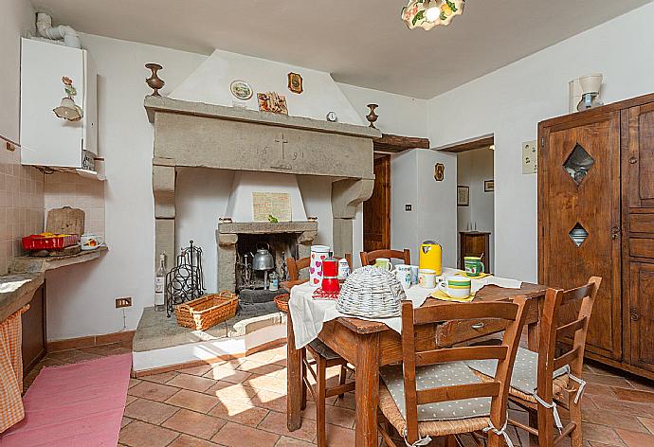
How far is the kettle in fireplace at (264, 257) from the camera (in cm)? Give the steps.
Endpoints: (263, 242), (263, 271)
Real size ≈ 29.7 cm
Apparent size = 271 − 242 = 29 px
Focal length ≈ 360 px
Depth = focal length × real size / apparent size = 360 × 29.7 / 29 = 368.7 cm
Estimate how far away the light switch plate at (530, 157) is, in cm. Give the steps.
Endpoints: (530, 141), (529, 174)
Real size ≈ 33.5 cm
Apparent size = √((530 − 529)² + (174 − 141)²) = 33 px
Depth = focal length × real size / apparent size = 360 × 33.5 / 33 = 365.5 cm
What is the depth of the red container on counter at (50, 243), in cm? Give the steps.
Endpoints: (21, 242), (79, 240)
Real size ≈ 40.0 cm
Apparent size = √((79 − 21)² + (242 − 240)²) = 58 px
Depth = focal length × real size / apparent size = 360 × 40.0 / 58 = 248.3 cm
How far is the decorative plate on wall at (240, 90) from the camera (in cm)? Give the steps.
Endpoints: (230, 90), (253, 90)
Real size ≈ 22.1 cm
Apparent size = 253 − 230 = 23 px
Depth = focal length × real size / apparent size = 360 × 22.1 / 23 = 345.9 cm
